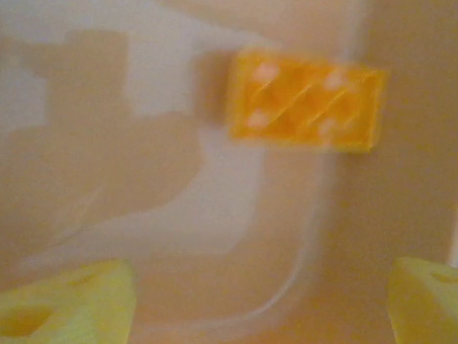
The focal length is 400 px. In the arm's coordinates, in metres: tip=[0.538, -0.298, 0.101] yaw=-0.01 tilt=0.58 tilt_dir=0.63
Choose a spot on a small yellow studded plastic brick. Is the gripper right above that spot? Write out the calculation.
Small yellow studded plastic brick: at (288, 99)
Going straight down, the gripper lands at: (178, 204)
Gap right in the image ≈ 0.033 m
Gap up in the image ≈ 0.039 m
Image right, in the arm's axes = (cos(yaw), sin(yaw)) = (cos(-0.01), sin(-0.01)) = (1.000, -0.010)
Image up, in the arm's axes = (-sin(yaw), cos(yaw)) = (0.010, 1.000)
Move = gap right × image right + gap up × image up = 0.033 × (1.000, -0.010) + 0.039 × (0.010, 1.000) = (0.033, 0.039) m
Target = tip + move = (0.538, -0.298) + (0.033, 0.039) = (0.571, -0.259) m
Distance to move = √(0.033² + 0.039²) = 0.051 m
Lined up (within 0.02 m)? 0.051 ≥ 0.02, so no
